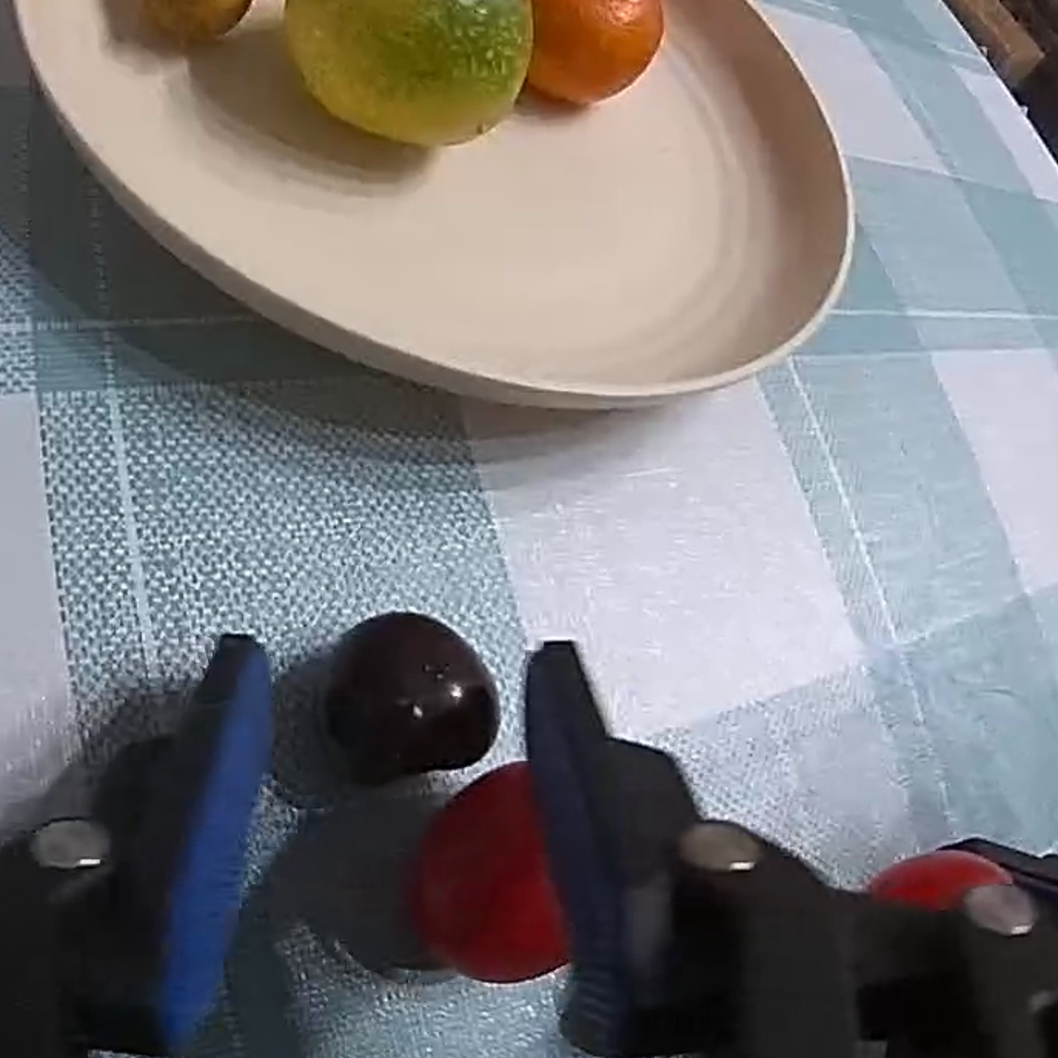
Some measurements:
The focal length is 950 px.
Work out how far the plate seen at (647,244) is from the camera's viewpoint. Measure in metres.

0.227 m, roughly.

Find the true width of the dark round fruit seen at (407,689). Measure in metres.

I'd say 0.026 m.

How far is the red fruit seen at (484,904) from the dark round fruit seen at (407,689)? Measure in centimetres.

approx 3.4 cm

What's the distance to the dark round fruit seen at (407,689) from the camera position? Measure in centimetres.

Depth: 13.5 cm.

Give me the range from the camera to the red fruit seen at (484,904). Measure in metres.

About 0.118 m from the camera.

